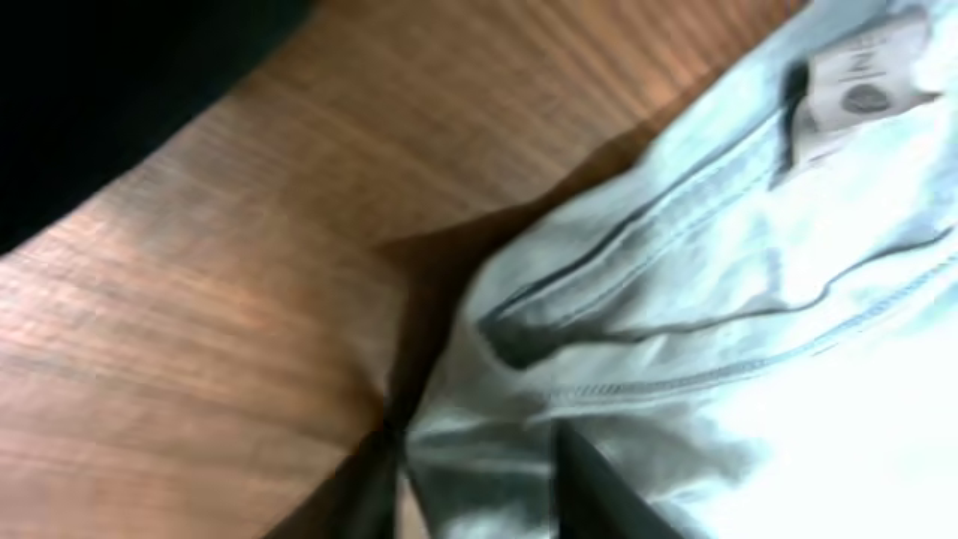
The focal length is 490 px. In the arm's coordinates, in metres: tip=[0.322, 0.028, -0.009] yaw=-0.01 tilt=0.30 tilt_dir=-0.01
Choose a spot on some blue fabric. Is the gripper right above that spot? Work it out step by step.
Blue fabric: at (479, 487)
Where the gripper would land: (471, 434)
Error right in the image ≈ 0.001 m
Error up in the image ≈ -0.013 m
Image right, in the arm's axes = (cos(yaw), sin(yaw)) = (cos(-0.01), sin(-0.01)) = (1.000, -0.010)
Image up, in the arm's axes = (-sin(yaw), cos(yaw)) = (0.010, 1.000)
Move = error right · image right + error up · image up = 0.001 · (1.000, -0.010) + (-0.013) · (0.010, 1.000) = (0.001, -0.013) m
New position = tip + move = (0.322, 0.028) + (0.001, -0.013) = (0.323, 0.015) m
Length of the move = √(0.001² + (-0.013)²) = 0.013 m
Lined up (within 0.02 m)? 0.013 < 0.02, so yes
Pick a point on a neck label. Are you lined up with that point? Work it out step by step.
Neck label: at (846, 90)
Where the gripper would land: (471, 434)
Error right in the image ≈ 0.061 m
Error up in the image ≈ 0.065 m
Image right, in the arm's axes = (cos(yaw), sin(yaw)) = (cos(-0.01), sin(-0.01)) = (1.000, -0.010)
Image up, in the arm's axes = (-sin(yaw), cos(yaw)) = (0.010, 1.000)
Move = error right · image right + error up · image up = 0.061 · (1.000, -0.010) + 0.065 · (0.010, 1.000) = (0.062, 0.064) m
New position = tip + move = (0.322, 0.028) + (0.062, 0.064) = (0.384, 0.092) m
Length of the move = √(0.062² + 0.064²) = 0.089 m
Lined up (within 0.02 m)? 0.089 ≥ 0.02, so no
